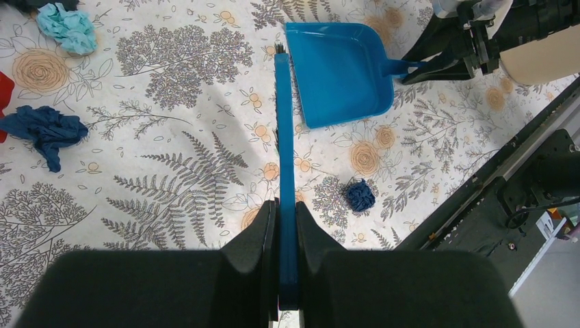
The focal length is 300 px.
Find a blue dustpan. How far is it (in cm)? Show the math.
Location: (345, 70)
Edges: (349, 23), (367, 116)
Apparent size = √((367 − 349)² + (116 − 23)²) = 95 px
Physical size ≈ 11.6 cm
Depth = focal length × physical size / apparent size = 300 × 11.6 / 95 = 36.6 cm
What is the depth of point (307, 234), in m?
0.10
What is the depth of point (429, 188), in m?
0.38
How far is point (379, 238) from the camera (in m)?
0.34
